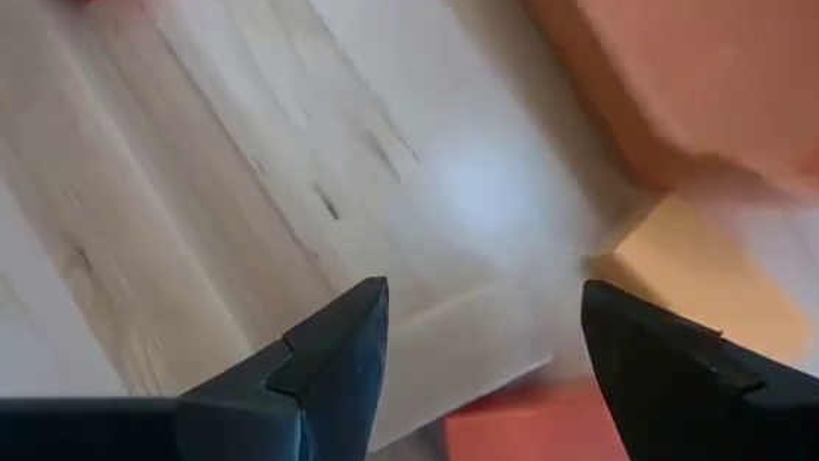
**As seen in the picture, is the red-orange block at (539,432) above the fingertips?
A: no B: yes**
A

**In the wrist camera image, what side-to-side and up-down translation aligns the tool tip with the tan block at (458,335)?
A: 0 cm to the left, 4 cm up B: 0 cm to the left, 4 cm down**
B

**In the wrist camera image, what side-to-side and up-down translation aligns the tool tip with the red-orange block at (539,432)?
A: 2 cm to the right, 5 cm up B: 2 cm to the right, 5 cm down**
B

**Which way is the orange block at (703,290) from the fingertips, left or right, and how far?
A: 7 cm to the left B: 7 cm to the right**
B

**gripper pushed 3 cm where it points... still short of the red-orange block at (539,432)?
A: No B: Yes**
A

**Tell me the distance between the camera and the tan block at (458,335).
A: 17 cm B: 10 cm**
A

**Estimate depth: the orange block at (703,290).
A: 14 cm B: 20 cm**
A

